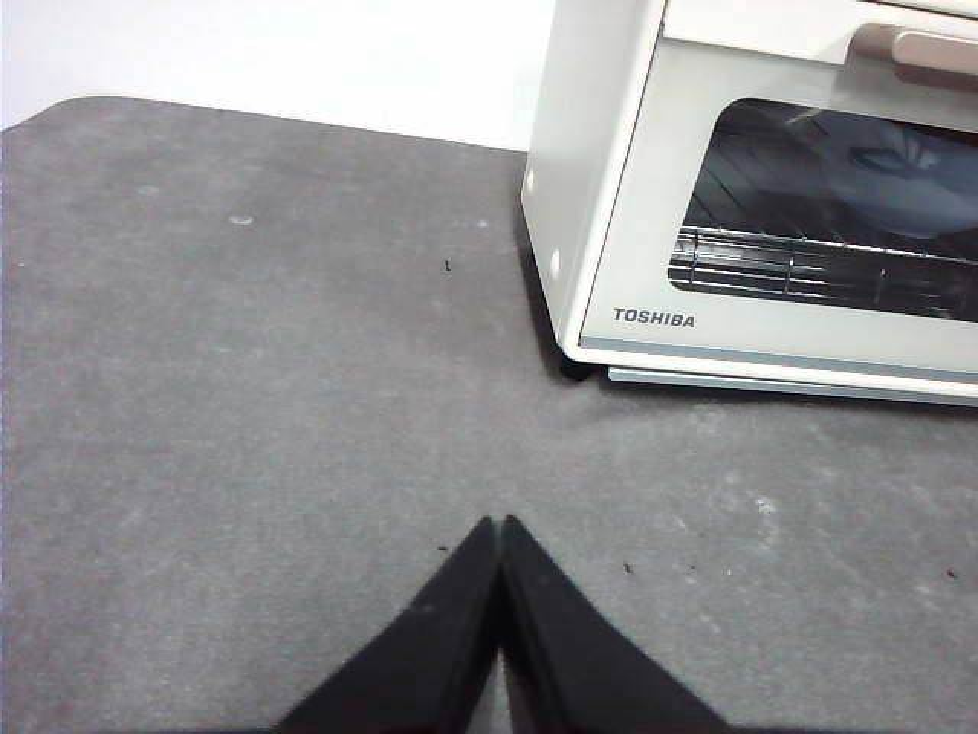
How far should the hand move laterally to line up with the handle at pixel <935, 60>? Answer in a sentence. Taken left-right from the claw, the handle at pixel <935, 60> is located 15.5 cm to the right.
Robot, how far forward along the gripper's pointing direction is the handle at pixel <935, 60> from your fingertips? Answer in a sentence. Along where the gripper points, the separation between its tips and the handle at pixel <935, 60> is 16.6 cm.
